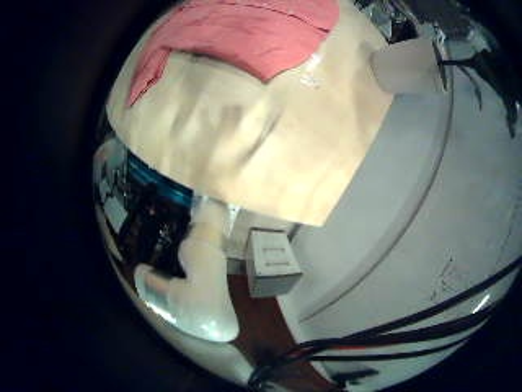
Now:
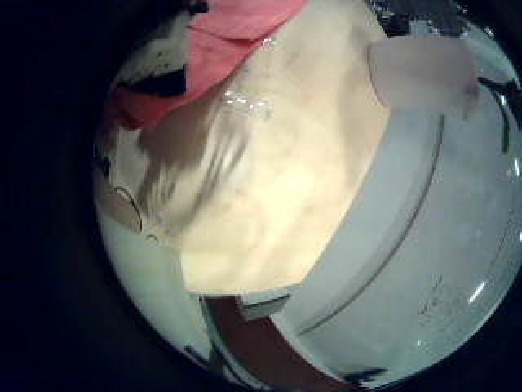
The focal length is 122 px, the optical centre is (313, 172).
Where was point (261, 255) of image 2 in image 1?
[301, 172]
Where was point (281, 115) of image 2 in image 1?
[324, 88]
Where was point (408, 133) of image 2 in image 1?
[421, 124]
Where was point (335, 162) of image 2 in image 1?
[351, 120]
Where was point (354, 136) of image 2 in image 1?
[364, 107]
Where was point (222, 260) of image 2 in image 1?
[276, 166]
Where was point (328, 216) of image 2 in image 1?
[347, 160]
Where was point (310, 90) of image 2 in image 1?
[337, 79]
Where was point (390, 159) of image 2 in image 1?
[405, 146]
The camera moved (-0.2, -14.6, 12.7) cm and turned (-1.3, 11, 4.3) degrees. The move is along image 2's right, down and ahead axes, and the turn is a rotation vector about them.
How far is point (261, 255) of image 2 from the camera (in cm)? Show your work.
In image 1: (301, 172)
Lens distortion: too large to triangulate
Depth ≈ 17.5 cm
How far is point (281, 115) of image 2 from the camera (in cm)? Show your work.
In image 1: (324, 88)
Lens distortion: too large to triangulate
Depth ≈ 12.8 cm
